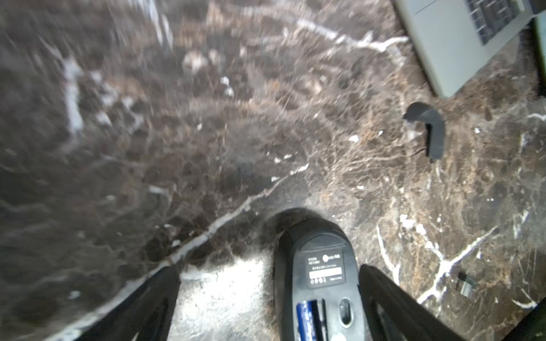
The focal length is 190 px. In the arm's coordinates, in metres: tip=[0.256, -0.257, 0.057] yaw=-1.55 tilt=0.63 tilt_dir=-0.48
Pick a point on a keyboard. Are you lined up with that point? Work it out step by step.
Keyboard: at (492, 13)
Going straight down, the gripper lands at: (249, 247)
Gap right in the picture ≈ 0.285 m
Gap up in the picture ≈ 0.222 m
Picture right, in the arm's axes = (cos(yaw), sin(yaw)) = (cos(-1.55), sin(-1.55)) = (0.021, -1.000)
Picture up, in the arm's axes = (-sin(yaw), cos(yaw)) = (1.000, 0.021)
Move = gap right × picture right + gap up × picture up = 0.285 × (0.021, -1.000) + 0.222 × (1.000, 0.021) = (0.228, -0.280) m
New position = tip + move = (0.256, -0.257) + (0.228, -0.280) = (0.484, -0.537) m
Distance to move = √(0.228² + (-0.280)²) = 0.361 m
Lined up (within 0.02 m)? 0.361 ≥ 0.02, so no
